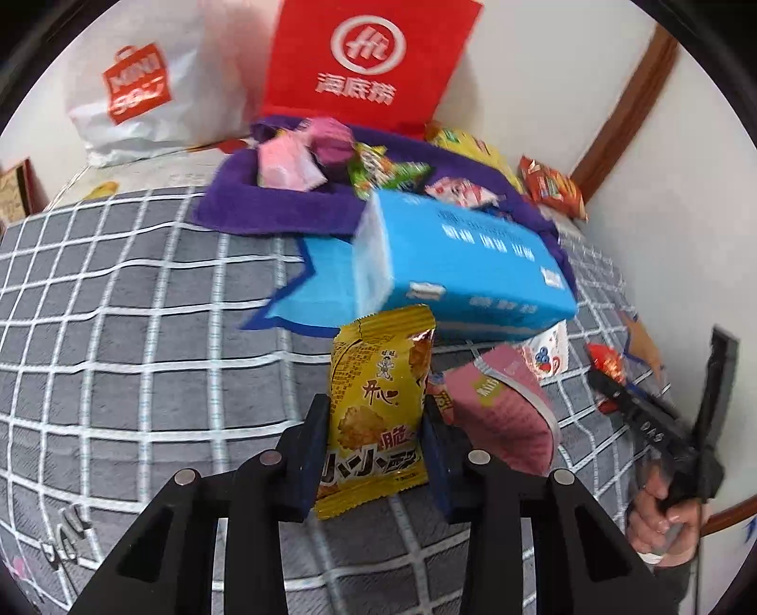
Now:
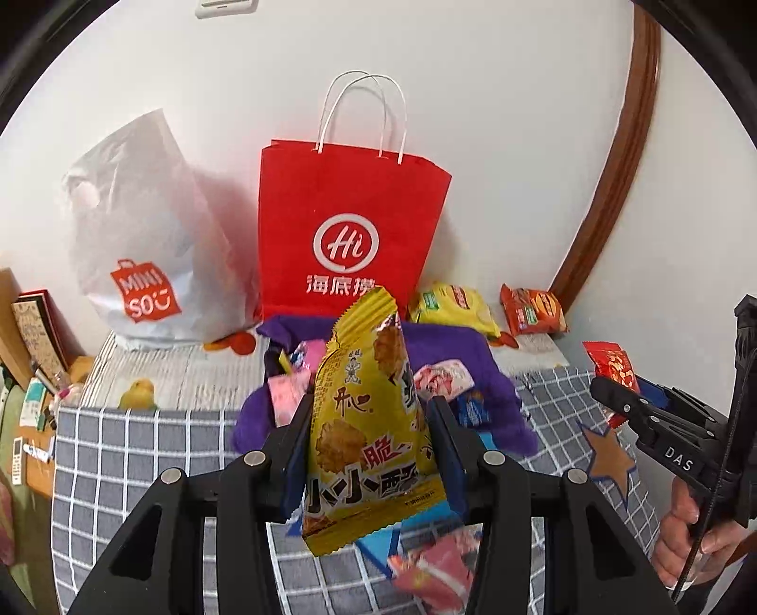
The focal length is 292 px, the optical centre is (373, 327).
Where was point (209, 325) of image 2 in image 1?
[198, 120]
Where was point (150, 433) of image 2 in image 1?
[97, 217]
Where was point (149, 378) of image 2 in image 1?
[117, 179]
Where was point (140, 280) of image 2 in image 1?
[134, 71]
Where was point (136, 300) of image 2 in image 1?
[123, 96]
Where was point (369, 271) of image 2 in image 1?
[391, 77]
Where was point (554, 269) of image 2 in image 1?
[577, 156]
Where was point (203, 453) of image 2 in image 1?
[154, 226]
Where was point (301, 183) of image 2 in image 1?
out of view
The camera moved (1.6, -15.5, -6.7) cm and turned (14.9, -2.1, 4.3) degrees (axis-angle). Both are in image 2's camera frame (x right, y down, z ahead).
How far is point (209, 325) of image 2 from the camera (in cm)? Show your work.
In image 1: (198, 120)
Lens distortion: too large to triangulate
Estimated depth ≈ 35.5 cm
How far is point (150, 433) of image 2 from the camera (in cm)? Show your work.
In image 1: (97, 217)
Lens distortion: too large to triangulate
Estimated depth ≈ 24.4 cm
